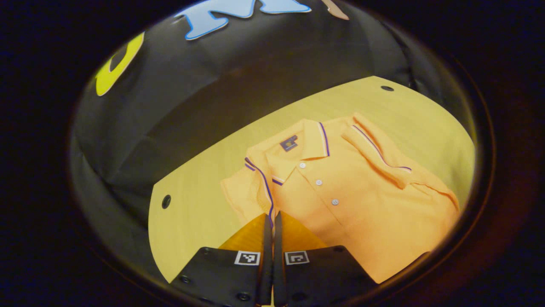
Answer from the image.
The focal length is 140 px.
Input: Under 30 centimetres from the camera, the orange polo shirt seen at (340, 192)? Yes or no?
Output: yes
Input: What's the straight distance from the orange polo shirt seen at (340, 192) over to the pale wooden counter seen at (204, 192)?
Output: about 266 millimetres
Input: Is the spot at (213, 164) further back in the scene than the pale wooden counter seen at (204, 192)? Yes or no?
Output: yes
